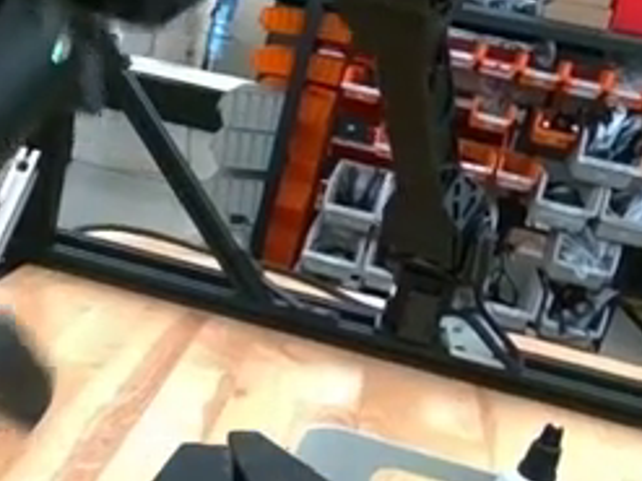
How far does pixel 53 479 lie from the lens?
0.44 metres

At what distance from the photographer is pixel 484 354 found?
2.532 ft

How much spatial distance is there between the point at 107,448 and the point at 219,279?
319 millimetres

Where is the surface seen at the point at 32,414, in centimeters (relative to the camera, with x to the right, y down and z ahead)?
(-8.6, 5.2, 24.0)

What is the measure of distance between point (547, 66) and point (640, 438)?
5.524 feet

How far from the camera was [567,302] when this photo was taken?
2.34 m

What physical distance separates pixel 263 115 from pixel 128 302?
2039mm

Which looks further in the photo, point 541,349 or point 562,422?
point 541,349

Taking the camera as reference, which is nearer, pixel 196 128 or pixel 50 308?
pixel 50 308

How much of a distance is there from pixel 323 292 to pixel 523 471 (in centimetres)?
49.9

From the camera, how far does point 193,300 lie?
2.505ft

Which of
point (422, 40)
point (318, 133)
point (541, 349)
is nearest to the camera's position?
point (422, 40)

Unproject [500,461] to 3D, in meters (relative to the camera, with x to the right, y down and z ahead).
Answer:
(0.123, 0.156, 0.622)

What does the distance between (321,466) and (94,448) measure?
15.4 cm

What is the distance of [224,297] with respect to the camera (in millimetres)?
764

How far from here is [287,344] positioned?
73.8 cm

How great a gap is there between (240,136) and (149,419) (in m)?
2.30

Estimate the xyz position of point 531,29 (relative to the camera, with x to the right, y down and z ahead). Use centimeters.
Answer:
(49.8, -51.1, 229.4)

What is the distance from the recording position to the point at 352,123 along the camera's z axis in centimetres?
250.0

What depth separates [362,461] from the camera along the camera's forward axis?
1.344 feet

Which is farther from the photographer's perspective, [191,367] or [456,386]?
[456,386]

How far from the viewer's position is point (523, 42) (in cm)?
231.4

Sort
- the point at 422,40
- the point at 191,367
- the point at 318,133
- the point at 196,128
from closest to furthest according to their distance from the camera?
1. the point at 422,40
2. the point at 191,367
3. the point at 318,133
4. the point at 196,128
